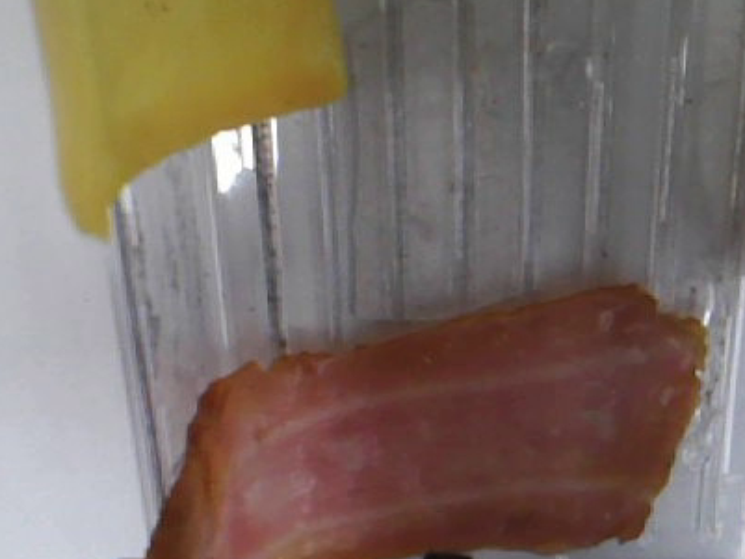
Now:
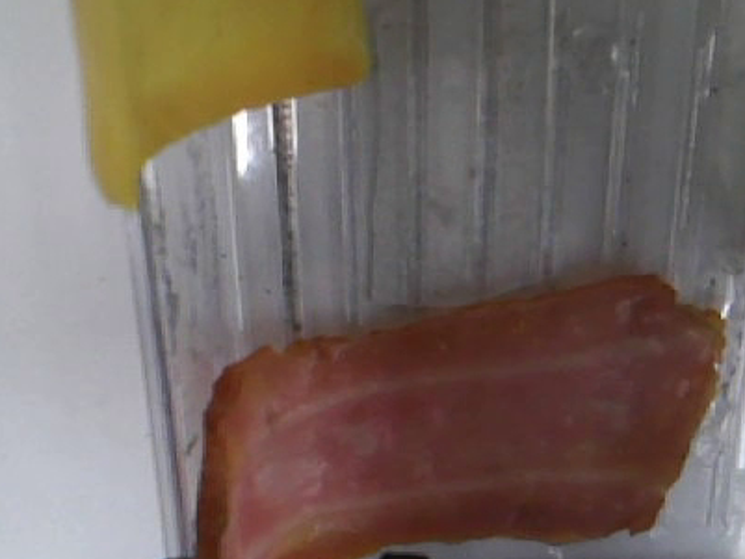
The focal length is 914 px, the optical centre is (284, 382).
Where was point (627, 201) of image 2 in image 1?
[605, 212]
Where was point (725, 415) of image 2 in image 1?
[710, 421]
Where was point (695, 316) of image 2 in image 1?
[677, 325]
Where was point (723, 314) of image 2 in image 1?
[704, 322]
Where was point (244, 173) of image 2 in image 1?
[225, 192]
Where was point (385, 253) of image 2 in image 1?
[368, 268]
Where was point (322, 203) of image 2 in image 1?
[304, 220]
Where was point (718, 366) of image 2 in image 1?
[700, 374]
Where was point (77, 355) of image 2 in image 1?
[63, 377]
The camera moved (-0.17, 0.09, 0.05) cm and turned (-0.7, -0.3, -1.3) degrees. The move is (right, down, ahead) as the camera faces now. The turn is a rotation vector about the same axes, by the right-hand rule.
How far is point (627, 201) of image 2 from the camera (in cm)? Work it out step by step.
Same point in image 1: (605, 212)
Lens distortion: small
Corrected for the turn = (605, 212) rotated by (0.7, 0.3, 1.3) degrees = (615, 208)
Parallax in x = 615 − 627 = -12 px
Pixels from centre = 615 − 284 = 331 px
Depth = (focal length × move right − pixels from centre × move ahead) / parallax = (914 × (-0.17) − 331 × 0.05) / (-12) = (-155.38 − 16.55) / (-12) = -171.93 / (-12) = 14.3 cm
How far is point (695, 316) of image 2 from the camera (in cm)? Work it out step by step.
Same point in image 1: (677, 325)
Lens distortion: small
Corrected for the turn = (677, 325) rotated by (0.7, 0.3, 1.3) degrees = (684, 323)
Parallax in x = 684 − 695 = -11 px
Pixels from centre = 684 − 284 = 400 px
Depth = (focal length × move right − pixels from centre × move ahead) / parallax = (914 × (-0.17) − 400 × 0.05) / (-11) = (-155.38 − 20) / (-11) = -175.38 / (-11) = 15.9 cm
